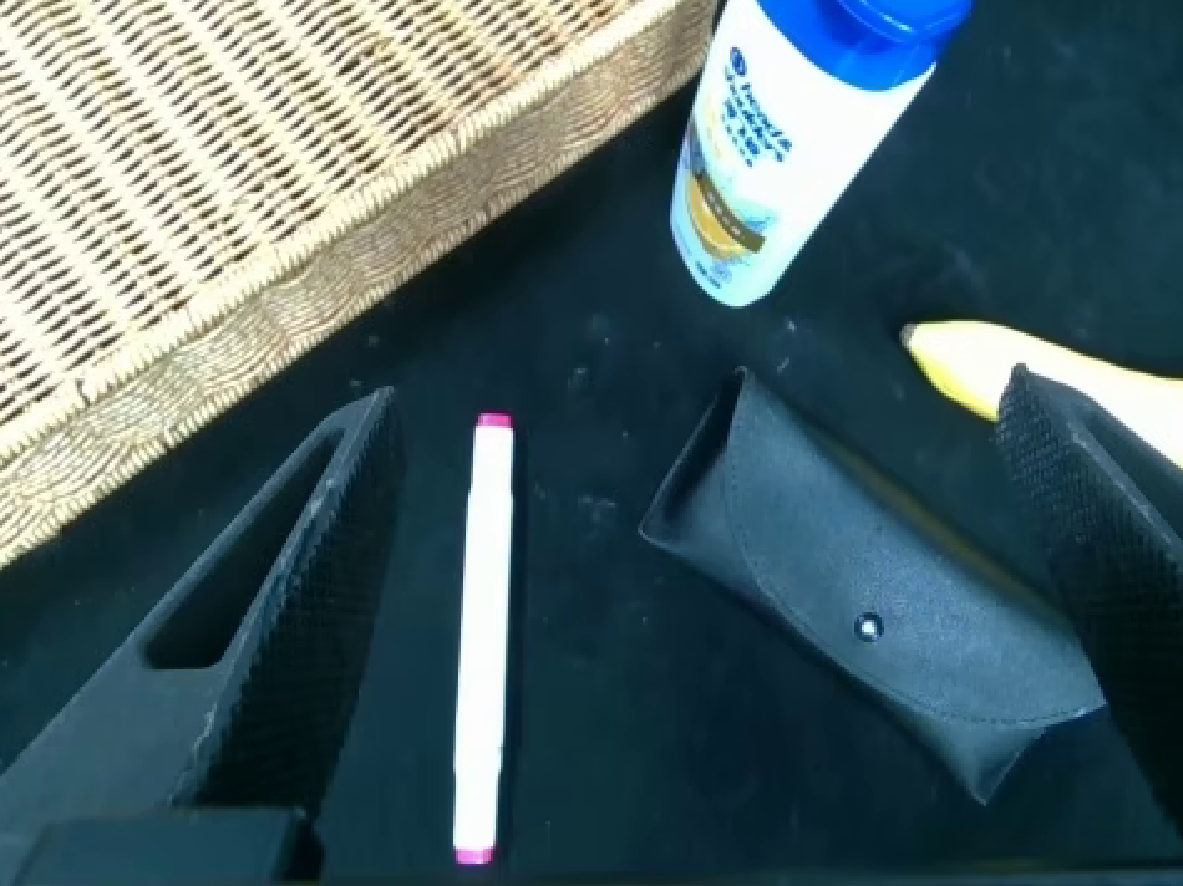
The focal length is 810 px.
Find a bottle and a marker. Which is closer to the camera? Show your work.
Bottle: at (820, 53), depth ≈ 17.9 cm
Marker: at (489, 523), depth ≈ 28.8 cm
Depths: 17.9 < 28.8
Closer to the camera: bottle
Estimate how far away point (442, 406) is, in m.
0.303
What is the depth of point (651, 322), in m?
0.318
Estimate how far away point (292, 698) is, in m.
0.081
